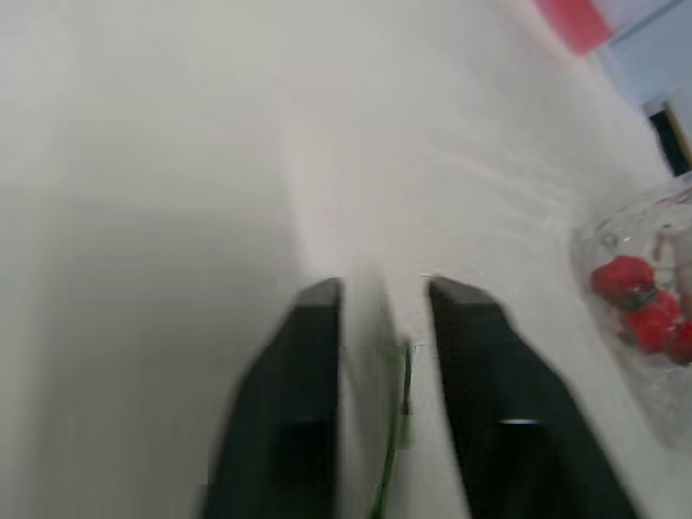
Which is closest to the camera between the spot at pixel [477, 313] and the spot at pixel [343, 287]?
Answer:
the spot at pixel [477, 313]
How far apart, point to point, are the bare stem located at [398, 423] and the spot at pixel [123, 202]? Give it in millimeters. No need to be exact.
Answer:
79 mm
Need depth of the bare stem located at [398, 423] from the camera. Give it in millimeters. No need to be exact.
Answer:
102 mm
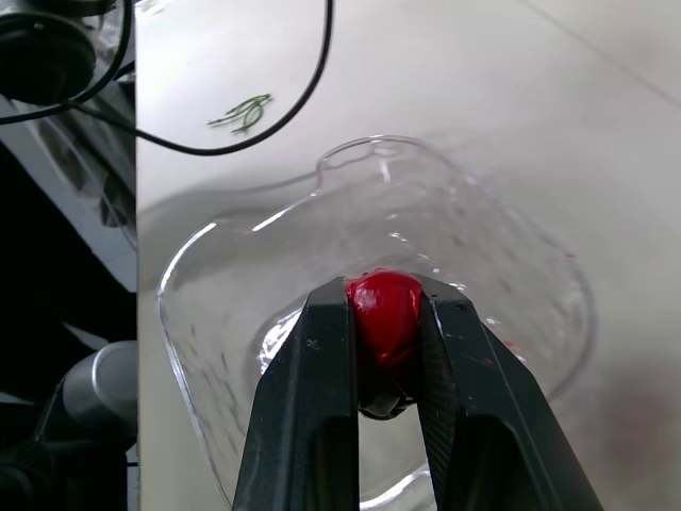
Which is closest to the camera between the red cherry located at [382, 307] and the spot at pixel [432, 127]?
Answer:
the red cherry located at [382, 307]
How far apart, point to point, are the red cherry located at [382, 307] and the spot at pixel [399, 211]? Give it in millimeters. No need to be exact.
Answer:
203 mm
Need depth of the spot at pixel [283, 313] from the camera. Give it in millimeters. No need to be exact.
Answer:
254 mm
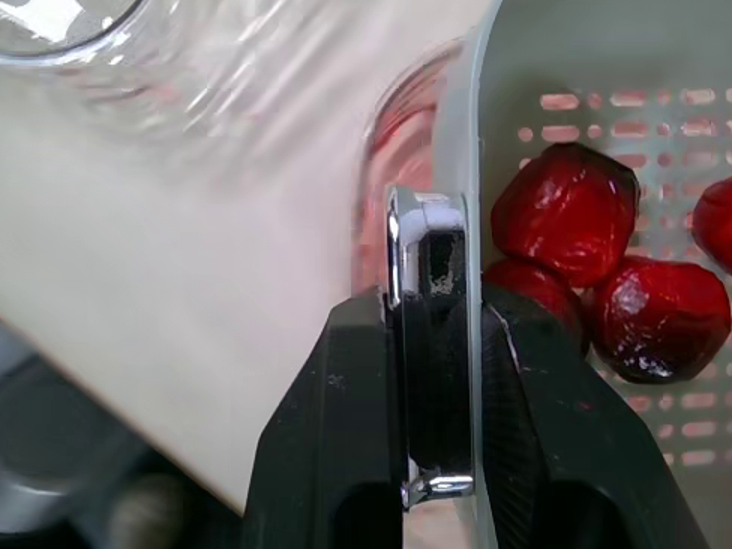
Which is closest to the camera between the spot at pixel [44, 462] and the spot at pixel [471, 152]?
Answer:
the spot at pixel [471, 152]
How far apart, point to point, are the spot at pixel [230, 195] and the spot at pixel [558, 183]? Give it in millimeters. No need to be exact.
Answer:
140 mm
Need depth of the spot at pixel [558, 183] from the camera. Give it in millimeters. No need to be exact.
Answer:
124 mm
